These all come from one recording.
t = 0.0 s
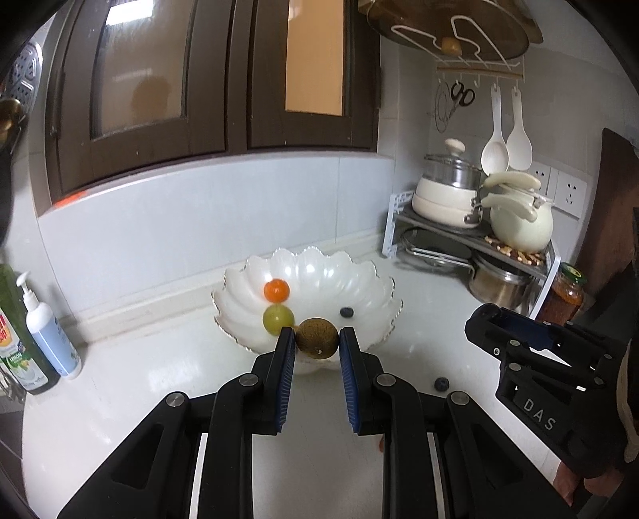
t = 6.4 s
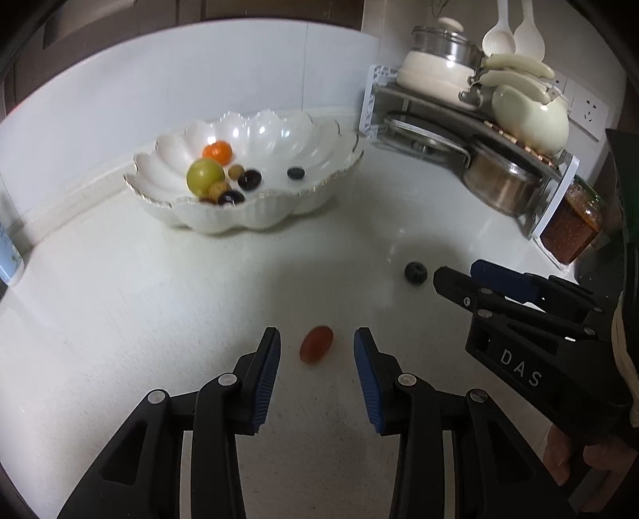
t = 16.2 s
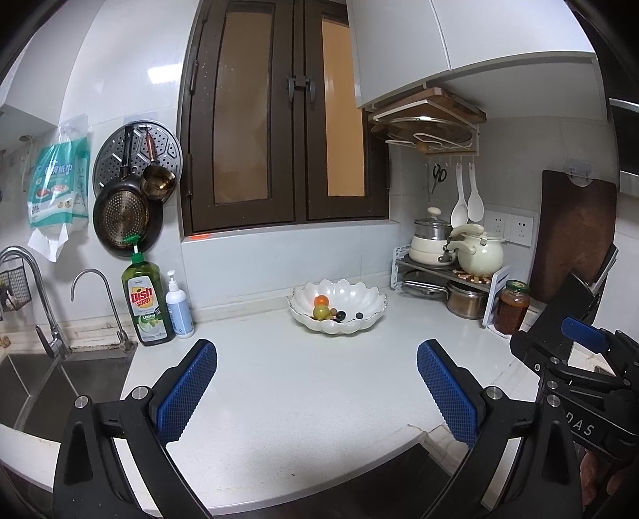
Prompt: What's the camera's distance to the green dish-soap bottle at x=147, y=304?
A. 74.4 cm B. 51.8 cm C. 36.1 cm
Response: B.

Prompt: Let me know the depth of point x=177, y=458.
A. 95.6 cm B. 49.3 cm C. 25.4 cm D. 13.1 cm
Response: C.

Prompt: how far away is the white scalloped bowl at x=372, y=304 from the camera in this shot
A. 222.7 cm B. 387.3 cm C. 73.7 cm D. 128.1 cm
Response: C.

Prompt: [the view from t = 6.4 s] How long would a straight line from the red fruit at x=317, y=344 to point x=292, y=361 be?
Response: 2.2 cm

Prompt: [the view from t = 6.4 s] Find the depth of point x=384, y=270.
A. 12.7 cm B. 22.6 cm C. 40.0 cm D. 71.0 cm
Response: B.

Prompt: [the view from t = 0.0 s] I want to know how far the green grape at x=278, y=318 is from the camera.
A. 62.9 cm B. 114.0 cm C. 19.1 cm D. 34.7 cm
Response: D.

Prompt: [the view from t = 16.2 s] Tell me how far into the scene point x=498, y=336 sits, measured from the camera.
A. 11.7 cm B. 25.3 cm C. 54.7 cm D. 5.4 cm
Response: C.

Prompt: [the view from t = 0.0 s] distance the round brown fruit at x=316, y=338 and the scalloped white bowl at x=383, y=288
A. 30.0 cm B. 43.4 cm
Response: A.

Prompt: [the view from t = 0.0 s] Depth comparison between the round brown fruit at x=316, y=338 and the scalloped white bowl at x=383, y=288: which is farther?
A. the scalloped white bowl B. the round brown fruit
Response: A.

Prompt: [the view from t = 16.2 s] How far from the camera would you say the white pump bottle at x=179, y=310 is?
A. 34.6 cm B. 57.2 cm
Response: B.

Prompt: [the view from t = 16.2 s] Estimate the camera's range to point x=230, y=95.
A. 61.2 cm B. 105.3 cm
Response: A.

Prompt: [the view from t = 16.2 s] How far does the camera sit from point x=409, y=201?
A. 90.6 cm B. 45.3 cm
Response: A.

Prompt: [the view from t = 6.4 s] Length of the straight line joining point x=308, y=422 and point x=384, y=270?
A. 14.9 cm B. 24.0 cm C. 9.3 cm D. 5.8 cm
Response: A.

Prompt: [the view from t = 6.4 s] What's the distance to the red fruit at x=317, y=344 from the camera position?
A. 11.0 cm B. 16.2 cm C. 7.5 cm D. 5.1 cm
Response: B.

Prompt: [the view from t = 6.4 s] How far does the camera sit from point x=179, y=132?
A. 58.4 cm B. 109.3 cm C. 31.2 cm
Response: C.

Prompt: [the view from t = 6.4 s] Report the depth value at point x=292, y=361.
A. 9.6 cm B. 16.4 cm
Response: B.

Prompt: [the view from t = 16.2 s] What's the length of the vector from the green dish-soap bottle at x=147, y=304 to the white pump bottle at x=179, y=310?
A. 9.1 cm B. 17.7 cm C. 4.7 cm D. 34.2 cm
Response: A.

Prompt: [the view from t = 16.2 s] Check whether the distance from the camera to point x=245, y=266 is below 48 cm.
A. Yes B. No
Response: B.

